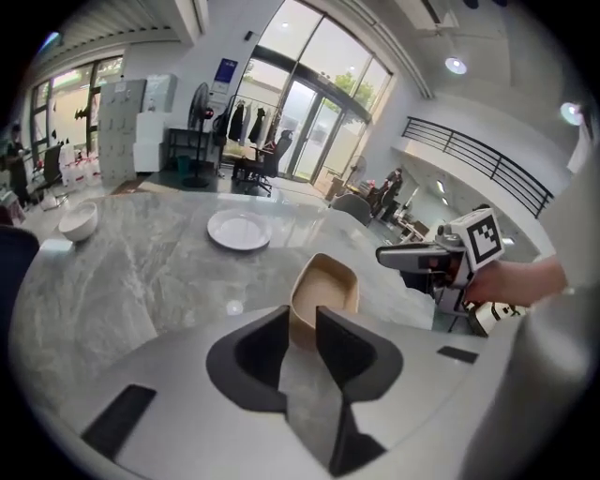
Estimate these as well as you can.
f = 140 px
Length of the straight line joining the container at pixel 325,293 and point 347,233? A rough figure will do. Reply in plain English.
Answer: Around 34 cm, point to point.
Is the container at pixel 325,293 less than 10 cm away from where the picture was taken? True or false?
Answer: false
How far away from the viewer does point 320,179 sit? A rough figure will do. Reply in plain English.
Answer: Looks like 377 cm.
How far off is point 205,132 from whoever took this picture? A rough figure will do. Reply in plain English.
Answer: The camera is 187 cm from point 205,132.
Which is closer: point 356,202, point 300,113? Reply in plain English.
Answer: Point 356,202 is closest.
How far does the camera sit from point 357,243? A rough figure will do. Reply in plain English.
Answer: About 53 cm.
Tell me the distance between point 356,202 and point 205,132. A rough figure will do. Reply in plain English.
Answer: Around 278 cm, point to point.
